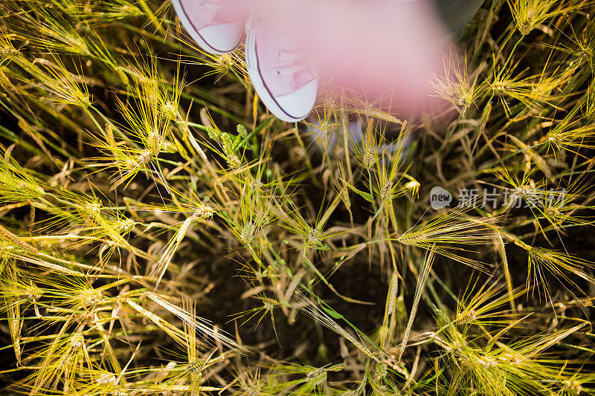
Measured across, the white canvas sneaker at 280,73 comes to 0.08 m.
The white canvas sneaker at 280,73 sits 0.54 m from the camera.
